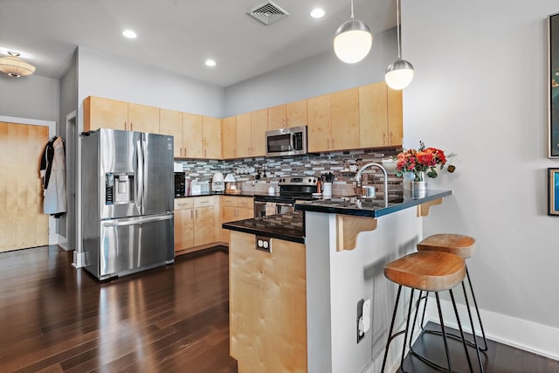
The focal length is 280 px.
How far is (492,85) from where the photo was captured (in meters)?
2.12

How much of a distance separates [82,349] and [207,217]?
2769 mm

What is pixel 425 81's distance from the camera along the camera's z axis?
2439 mm

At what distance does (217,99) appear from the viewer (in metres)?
5.50

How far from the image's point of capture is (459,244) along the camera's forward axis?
5.97 feet

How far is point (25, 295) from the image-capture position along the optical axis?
284cm

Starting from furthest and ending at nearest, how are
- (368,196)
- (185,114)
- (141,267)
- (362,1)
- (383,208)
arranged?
(185,114) > (141,267) > (362,1) > (368,196) > (383,208)

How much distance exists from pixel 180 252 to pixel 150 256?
69 centimetres

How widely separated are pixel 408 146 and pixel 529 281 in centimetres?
132

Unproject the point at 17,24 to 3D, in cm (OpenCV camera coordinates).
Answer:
(-304, -188, 325)

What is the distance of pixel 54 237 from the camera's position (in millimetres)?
5066

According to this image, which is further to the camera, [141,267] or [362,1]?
[141,267]

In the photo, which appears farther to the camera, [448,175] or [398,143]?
[398,143]

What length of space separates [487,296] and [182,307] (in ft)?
8.33

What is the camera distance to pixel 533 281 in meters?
1.99

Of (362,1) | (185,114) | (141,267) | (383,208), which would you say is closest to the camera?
(383,208)

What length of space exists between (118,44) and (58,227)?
11.4 ft

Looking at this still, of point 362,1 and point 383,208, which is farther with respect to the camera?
point 362,1

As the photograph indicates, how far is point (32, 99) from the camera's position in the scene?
4734mm

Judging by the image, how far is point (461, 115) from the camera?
2.26 m

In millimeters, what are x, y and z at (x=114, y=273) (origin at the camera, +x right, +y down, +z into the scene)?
(-1966, 1043, 3357)

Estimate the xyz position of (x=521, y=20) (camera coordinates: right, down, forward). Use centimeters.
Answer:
(172, -118, 200)

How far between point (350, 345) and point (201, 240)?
3491mm
